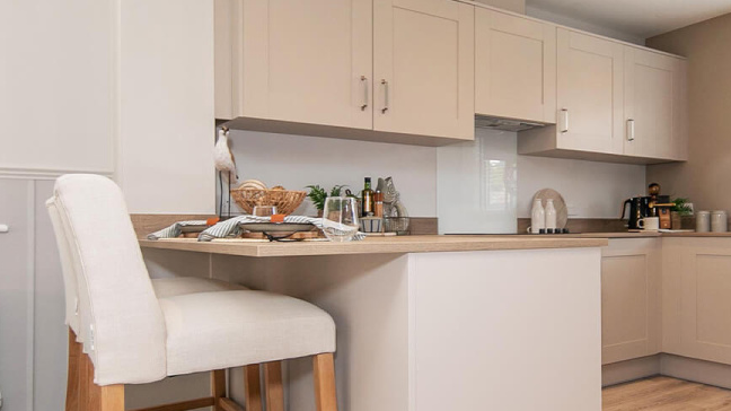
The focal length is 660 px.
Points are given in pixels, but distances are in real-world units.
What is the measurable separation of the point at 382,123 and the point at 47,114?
4.53 ft

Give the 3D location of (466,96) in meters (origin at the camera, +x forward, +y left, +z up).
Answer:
(3.46, -0.55, 0.58)

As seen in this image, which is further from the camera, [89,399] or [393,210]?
[393,210]

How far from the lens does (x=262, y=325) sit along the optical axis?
5.03ft

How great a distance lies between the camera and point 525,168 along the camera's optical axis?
13.7ft

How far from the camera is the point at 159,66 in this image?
2805 mm

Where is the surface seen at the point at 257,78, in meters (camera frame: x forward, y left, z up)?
(2.91, 0.44, 0.54)

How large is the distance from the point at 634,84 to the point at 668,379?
6.28ft

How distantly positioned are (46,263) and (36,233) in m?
0.13

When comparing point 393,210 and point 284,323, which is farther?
point 393,210

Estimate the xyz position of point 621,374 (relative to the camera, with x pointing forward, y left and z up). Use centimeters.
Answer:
(372, -152, -101)

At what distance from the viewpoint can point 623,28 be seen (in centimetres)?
450

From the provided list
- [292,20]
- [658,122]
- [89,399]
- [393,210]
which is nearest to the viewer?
[89,399]

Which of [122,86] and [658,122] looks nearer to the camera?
[122,86]

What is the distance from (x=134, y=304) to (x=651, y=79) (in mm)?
3821

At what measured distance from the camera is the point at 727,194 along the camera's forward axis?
4.04m

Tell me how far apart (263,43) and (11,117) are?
1.00m

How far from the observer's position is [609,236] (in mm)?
3619

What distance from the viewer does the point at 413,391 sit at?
4.59 ft

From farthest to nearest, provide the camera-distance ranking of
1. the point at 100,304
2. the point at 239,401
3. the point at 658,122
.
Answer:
the point at 658,122 > the point at 239,401 > the point at 100,304

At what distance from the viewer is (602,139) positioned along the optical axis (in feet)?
13.1

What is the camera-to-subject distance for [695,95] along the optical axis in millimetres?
4300

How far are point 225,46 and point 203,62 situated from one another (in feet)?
0.43
